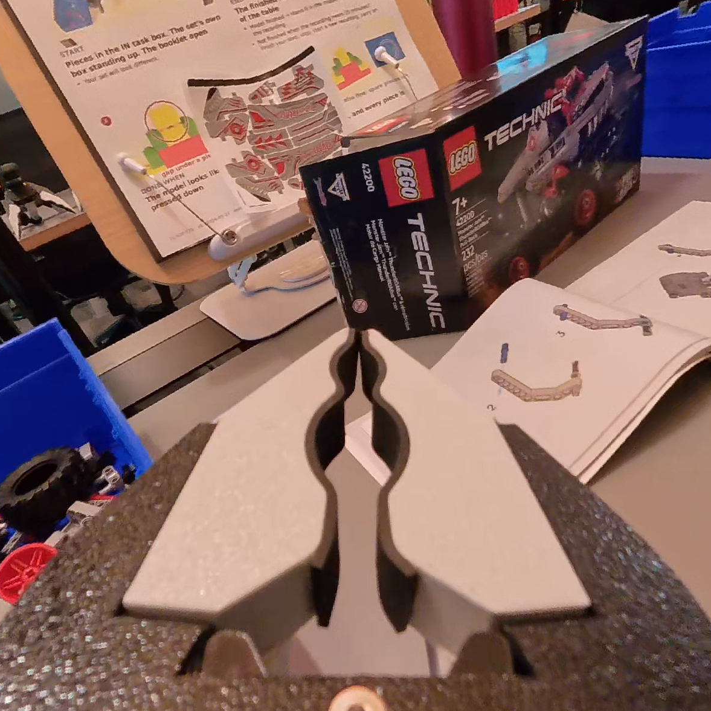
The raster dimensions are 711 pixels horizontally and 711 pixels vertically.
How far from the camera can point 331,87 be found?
1.365ft

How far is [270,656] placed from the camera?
0.069 metres

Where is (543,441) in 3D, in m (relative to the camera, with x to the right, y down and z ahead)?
(0.098, 0.046, 0.249)

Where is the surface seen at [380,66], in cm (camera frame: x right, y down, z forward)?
(2.2, -24.5, 43.4)

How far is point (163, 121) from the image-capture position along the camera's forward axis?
0.372 m

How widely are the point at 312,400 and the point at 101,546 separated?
0.047 meters

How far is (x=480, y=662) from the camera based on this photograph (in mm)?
55

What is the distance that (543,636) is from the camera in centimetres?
5.9

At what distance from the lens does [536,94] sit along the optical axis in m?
0.342

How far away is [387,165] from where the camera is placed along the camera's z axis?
0.310 meters

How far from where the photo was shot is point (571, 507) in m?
0.077

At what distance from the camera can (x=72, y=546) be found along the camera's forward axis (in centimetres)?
7.1

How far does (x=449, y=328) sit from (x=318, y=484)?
29.9cm

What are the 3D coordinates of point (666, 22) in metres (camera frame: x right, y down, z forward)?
(0.385, -0.408, 0.625)
